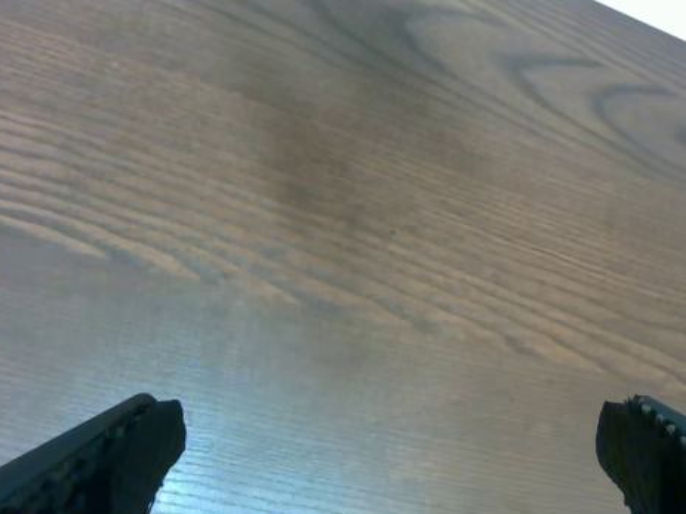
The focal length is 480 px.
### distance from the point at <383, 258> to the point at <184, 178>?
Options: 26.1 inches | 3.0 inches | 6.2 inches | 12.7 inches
6.2 inches

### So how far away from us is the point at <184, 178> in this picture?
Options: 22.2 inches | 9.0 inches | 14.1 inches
14.1 inches

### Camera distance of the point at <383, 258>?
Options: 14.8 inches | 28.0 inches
14.8 inches

